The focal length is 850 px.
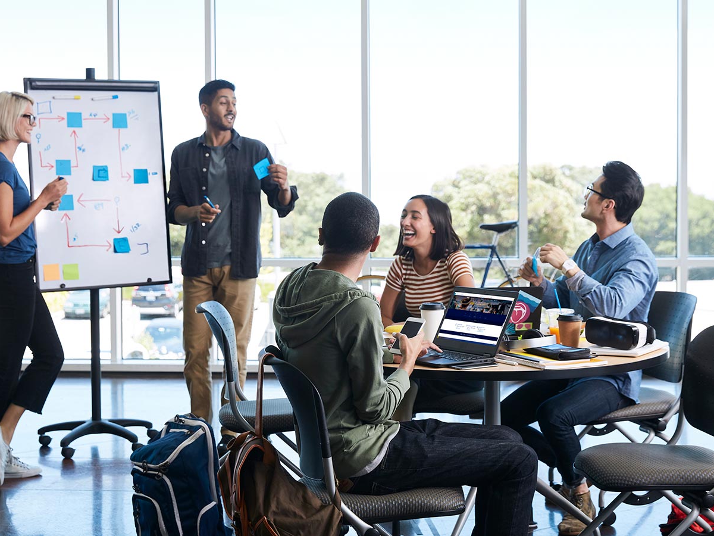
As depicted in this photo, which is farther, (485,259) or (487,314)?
(485,259)

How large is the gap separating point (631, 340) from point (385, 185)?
3597 millimetres

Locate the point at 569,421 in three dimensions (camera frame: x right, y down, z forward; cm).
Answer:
(75, 54, 297)

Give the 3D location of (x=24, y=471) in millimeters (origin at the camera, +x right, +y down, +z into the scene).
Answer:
(-1523, 933, 3939)

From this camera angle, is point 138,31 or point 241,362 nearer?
point 241,362

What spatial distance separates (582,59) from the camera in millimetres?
6006

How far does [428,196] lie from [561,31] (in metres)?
2.93

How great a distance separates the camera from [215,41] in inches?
244

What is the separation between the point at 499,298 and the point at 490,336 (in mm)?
139

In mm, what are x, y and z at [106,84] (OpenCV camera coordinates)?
(-1340, -982, 4585)

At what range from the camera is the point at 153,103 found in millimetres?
4670

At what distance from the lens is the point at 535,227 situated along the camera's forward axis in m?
6.11

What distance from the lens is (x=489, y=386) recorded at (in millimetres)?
2919

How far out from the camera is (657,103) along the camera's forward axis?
6.00 metres

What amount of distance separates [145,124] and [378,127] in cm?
203

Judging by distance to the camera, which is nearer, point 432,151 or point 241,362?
point 241,362

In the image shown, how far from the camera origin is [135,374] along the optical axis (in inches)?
246

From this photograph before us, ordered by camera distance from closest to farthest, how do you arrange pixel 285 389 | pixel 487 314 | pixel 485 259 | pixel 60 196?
pixel 285 389
pixel 487 314
pixel 60 196
pixel 485 259

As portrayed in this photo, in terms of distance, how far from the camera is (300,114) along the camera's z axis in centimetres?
622

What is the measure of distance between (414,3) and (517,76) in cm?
91

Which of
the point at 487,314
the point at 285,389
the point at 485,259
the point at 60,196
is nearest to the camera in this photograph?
the point at 285,389

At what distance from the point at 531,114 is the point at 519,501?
419 centimetres

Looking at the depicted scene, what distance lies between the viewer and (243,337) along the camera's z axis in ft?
15.3
